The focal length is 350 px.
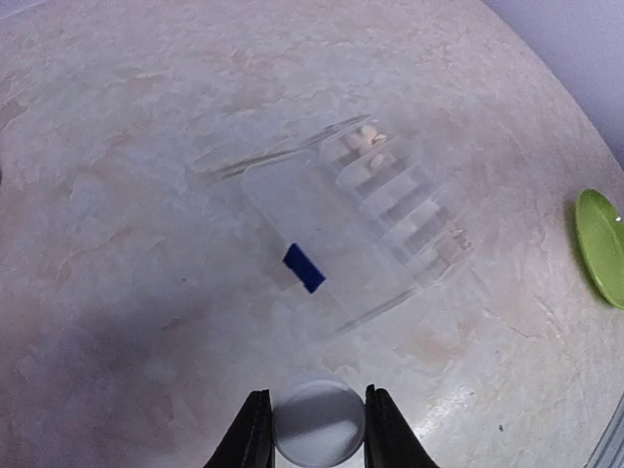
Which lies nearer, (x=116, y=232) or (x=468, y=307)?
(x=116, y=232)

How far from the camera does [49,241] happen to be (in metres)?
0.171

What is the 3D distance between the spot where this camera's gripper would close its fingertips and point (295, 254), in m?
0.093

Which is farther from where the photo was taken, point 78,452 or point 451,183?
point 451,183

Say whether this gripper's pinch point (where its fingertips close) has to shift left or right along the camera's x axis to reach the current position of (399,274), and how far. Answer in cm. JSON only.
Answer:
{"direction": "right", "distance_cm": 5.6}

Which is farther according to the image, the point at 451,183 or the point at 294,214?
the point at 451,183

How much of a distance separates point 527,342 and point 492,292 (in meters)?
0.055

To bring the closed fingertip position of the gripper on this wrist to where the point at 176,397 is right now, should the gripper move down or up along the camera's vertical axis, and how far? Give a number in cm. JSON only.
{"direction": "down", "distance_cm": 3.6}

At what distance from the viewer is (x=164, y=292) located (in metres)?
0.181

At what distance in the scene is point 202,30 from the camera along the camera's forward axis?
27.5 cm

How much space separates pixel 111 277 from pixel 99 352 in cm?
4.4

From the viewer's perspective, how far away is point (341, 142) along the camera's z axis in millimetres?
258

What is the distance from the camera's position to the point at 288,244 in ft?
0.698

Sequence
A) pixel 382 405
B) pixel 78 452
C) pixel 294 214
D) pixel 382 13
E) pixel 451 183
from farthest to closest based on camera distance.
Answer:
pixel 382 13
pixel 451 183
pixel 294 214
pixel 78 452
pixel 382 405

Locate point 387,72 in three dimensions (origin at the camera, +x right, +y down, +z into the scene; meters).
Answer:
(0.074, -0.162, 0.314)

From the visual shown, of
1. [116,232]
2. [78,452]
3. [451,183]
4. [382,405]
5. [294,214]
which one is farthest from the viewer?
[451,183]

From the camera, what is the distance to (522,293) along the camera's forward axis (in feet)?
0.814

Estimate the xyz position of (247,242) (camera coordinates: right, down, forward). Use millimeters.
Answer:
(-40, 5, 206)

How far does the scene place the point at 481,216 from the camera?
0.268 meters

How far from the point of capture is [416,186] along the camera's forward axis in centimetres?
26.0

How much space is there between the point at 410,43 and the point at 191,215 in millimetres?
324

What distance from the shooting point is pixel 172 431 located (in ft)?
0.499

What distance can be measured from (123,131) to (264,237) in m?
0.130

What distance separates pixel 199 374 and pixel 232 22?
30.9cm

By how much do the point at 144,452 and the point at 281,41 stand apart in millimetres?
341

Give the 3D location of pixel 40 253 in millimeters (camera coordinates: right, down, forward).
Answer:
(-168, 12, 166)

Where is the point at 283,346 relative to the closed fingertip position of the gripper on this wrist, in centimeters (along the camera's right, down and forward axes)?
(-1.8, 1.2, 9.3)
